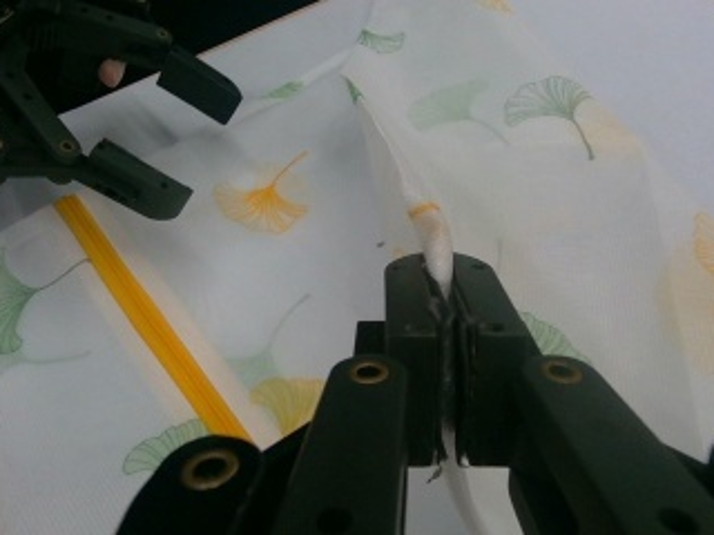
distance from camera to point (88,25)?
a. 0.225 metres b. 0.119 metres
a
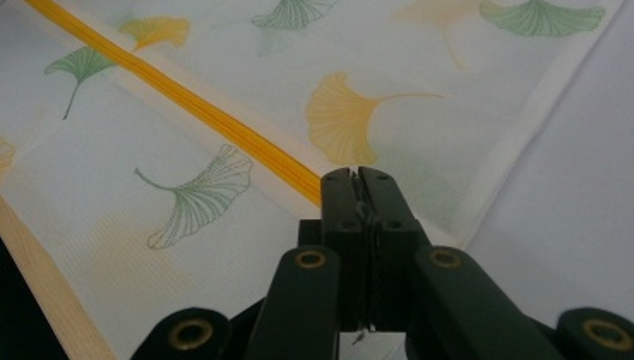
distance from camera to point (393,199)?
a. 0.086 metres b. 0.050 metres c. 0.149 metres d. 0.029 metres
a
